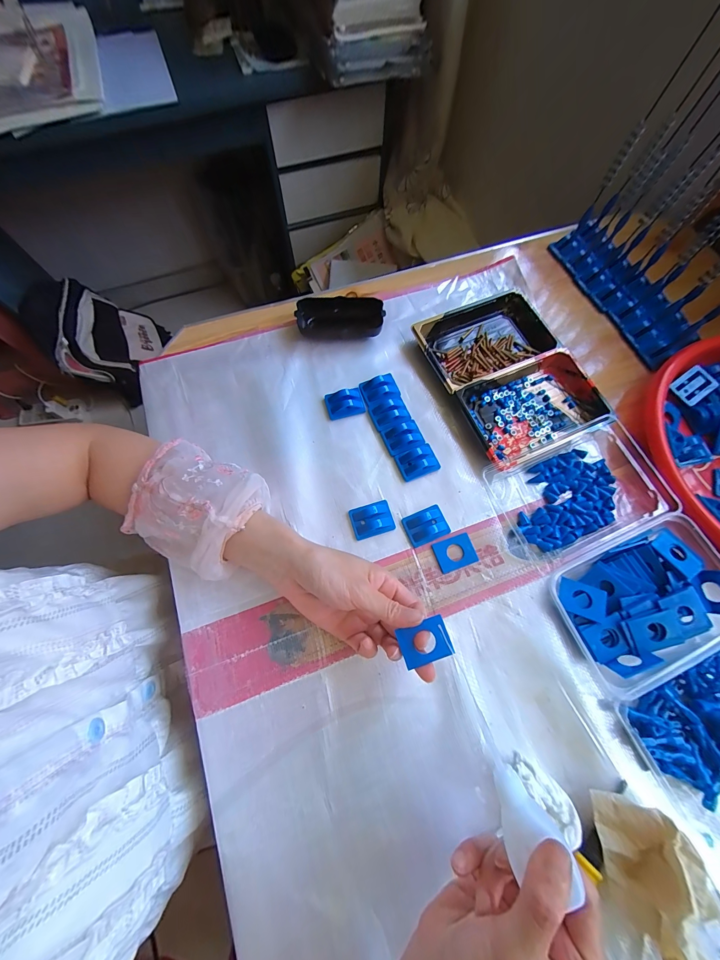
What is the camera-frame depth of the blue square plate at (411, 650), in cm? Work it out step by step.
Edges: (400, 651), (448, 633)
Actual size across the view ≈ 4.2 cm
Apparent size = √((448 − 400)² + (651 − 633)²) = 51 px
Focal length ≈ 330 px
Distance = focal length × actual size / apparent size = 330 × 4.2 / 51 = 27.2 cm
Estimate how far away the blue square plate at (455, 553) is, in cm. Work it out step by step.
Edges: (436, 560), (473, 545)
Actual size across the view ≈ 4.2 cm
Apparent size = √((473 − 436)² + (560 − 545)²) = 40 px
Distance = focal length × actual size / apparent size = 330 × 4.2 / 40 = 34.6 cm
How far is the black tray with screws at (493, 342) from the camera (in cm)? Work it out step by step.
Edges: (429, 362), (539, 316)
Actual size across the view ≈ 15.1 cm
Apparent size = √((539 − 429)² + (362 − 316)²) = 119 px
Distance = focal length × actual size / apparent size = 330 × 15.1 / 119 = 41.9 cm
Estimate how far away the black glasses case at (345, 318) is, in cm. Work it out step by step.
Edges: (294, 316), (384, 316)
Actual size across the view ≈ 11.6 cm
Apparent size = 384 − 294 = 90 px
Distance = focal length × actual size / apparent size = 330 × 11.6 / 90 = 42.5 cm
